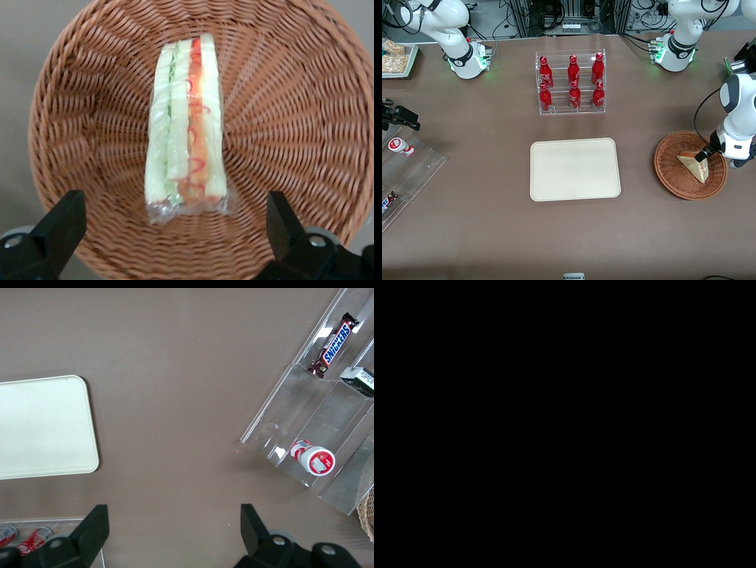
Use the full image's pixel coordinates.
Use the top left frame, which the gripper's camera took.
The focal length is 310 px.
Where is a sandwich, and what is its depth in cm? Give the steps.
Location: (188, 125)
Edges: (148, 132), (222, 124)
Size in the image = sqrt((222 - 148)^2 + (132 - 124)^2) = 74 px
Actual size ≈ 5.1 cm
Distance from the camera = focal length * actual size / size in the image = 310 * 5.1 / 74 = 21.4 cm
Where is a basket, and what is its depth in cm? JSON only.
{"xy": [104, 60], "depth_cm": 27.7}
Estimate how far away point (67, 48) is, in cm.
24.1
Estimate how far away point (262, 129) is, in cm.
29.3
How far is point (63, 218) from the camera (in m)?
0.12
